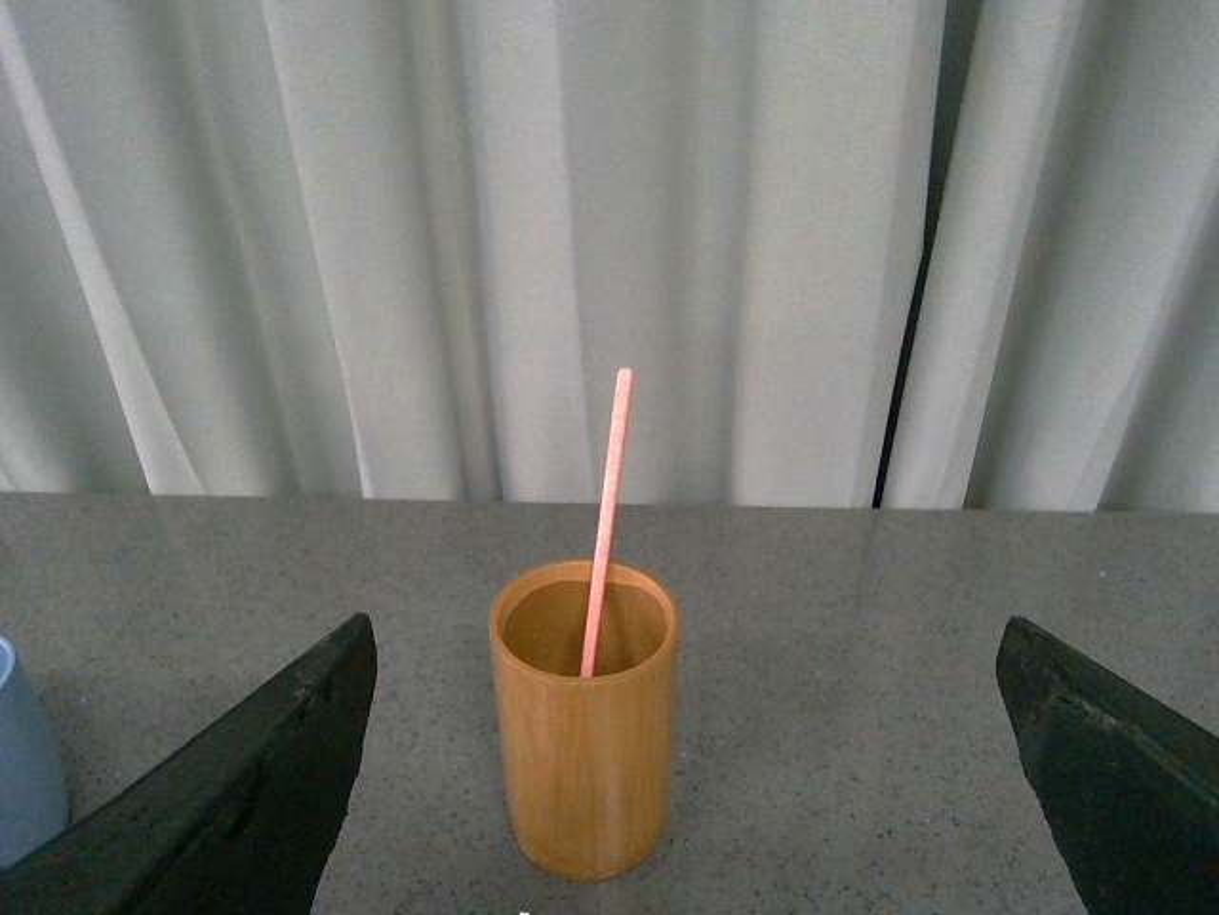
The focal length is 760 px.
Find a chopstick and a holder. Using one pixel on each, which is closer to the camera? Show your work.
Chopstick: at (604, 517), depth: about 35.1 cm
Holder: at (581, 755), depth: about 31.0 cm
Depths: 31.0 < 35.1
Answer: holder
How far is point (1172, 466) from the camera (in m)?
0.632
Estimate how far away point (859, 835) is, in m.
0.374
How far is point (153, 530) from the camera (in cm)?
62.9
